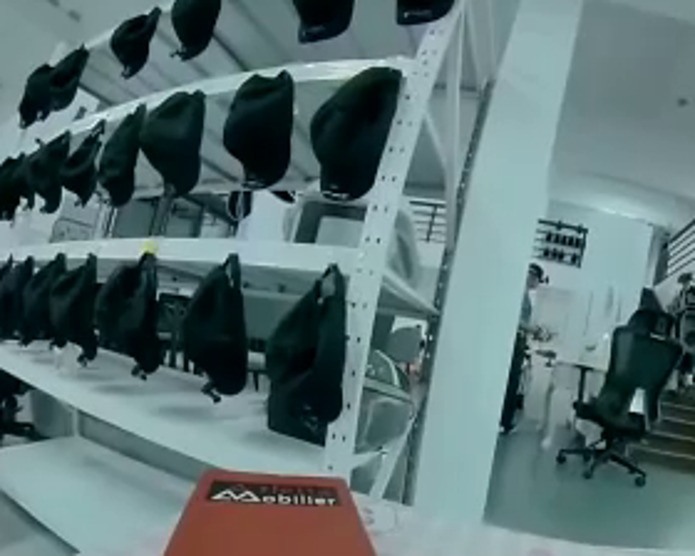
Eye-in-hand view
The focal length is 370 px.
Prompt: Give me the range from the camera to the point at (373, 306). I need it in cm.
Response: 71.6

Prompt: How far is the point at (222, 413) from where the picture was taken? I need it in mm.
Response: 1053

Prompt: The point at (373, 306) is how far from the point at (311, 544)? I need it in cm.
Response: 47.1

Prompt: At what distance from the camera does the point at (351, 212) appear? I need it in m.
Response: 1.007

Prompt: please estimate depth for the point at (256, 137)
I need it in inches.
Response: 32.8

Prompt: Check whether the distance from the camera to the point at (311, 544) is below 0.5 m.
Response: Yes.

